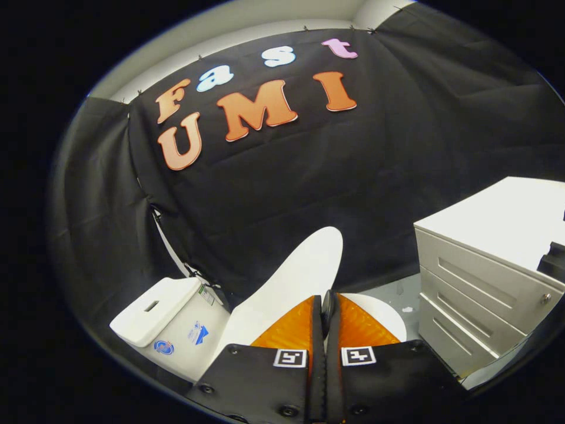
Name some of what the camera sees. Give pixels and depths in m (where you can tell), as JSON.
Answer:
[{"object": "white toilet lid", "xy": [301, 277]}, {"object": "white cistern", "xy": [169, 321]}, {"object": "pale seat", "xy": [384, 315]}, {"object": "light grey drawer cabinet", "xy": [472, 294], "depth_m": 0.184}, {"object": "grey floor", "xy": [398, 291]}]

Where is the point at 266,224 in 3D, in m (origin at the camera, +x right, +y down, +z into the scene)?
(-0.091, 0.079, 1.048)

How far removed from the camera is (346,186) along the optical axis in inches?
36.68

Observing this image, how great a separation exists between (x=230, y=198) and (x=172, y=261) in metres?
0.810

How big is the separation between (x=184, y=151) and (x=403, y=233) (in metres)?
1.435

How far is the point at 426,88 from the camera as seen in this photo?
2.026ft

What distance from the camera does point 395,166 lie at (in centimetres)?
86.5

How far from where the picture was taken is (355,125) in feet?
2.749

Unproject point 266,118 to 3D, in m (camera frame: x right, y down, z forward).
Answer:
(-0.108, -0.553, 0.879)

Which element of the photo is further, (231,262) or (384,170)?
(231,262)

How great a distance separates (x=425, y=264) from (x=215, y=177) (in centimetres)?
104.8

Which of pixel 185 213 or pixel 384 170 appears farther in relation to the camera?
pixel 185 213

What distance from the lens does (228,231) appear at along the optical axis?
1.088m

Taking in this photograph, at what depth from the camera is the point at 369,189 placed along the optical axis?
91.9cm

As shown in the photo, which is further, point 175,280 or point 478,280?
point 175,280

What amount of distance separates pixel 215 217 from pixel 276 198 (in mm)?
398

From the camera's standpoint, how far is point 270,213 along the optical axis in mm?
1026

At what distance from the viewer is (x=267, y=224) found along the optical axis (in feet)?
3.432
